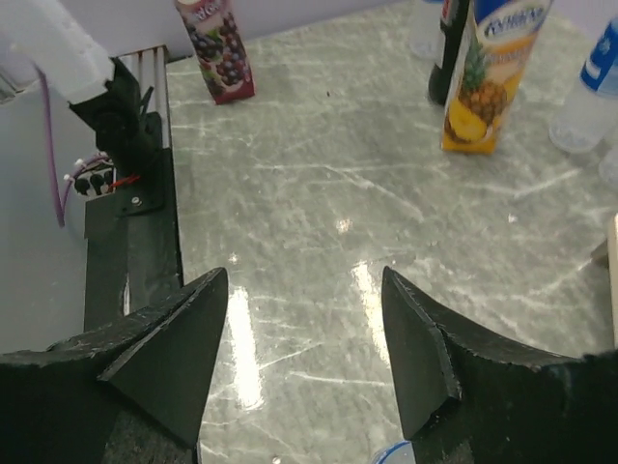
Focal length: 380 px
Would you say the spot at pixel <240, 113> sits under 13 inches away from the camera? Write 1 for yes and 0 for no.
0
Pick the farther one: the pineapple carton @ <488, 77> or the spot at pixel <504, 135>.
The spot at pixel <504, 135> sits farther back.
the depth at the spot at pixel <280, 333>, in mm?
Depth: 429 millimeters.
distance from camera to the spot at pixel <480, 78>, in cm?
I'd estimate 42 centimeters.
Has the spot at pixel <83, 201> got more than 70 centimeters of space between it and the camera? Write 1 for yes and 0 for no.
0
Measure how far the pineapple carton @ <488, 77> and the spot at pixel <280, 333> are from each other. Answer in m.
My estimate is 0.37 meters.
